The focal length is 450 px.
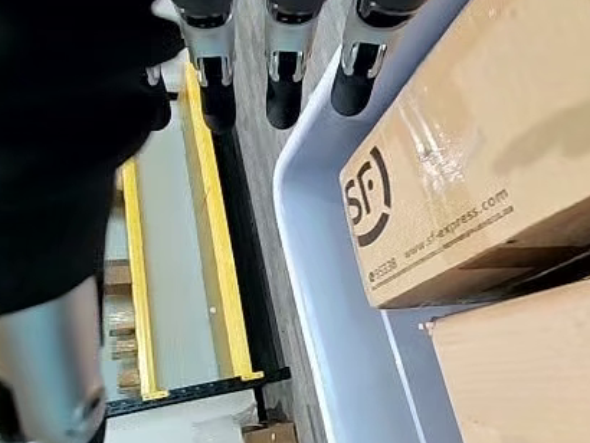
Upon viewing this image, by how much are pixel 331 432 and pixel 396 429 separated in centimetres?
5.3

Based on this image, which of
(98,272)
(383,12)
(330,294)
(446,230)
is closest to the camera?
(98,272)

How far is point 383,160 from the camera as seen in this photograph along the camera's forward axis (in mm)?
330

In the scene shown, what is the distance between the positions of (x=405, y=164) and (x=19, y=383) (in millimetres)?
275

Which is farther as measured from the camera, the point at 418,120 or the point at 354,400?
the point at 354,400

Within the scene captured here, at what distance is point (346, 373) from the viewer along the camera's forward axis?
15.67 inches

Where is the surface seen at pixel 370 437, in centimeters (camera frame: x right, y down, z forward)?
(6.0, 17.6, 38.6)

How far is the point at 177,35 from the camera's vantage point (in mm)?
65

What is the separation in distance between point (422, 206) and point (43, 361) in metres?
0.259

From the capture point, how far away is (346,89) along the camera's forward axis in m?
0.168

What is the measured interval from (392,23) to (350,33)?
0.061 feet

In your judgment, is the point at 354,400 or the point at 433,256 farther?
the point at 354,400

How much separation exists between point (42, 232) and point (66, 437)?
0.129ft

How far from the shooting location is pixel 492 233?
9.81 inches

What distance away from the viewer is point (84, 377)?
74 millimetres

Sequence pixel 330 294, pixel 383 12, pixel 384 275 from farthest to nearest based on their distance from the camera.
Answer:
pixel 330 294 → pixel 384 275 → pixel 383 12

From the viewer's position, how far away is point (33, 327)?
63mm

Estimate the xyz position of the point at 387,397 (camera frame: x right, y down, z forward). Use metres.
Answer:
(0.076, 0.147, 0.397)

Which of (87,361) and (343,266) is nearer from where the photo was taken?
(87,361)

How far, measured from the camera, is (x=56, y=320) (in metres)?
0.065

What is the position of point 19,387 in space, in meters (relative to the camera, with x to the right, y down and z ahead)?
(-0.041, 0.025, 0.066)

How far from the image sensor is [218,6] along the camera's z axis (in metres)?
0.121
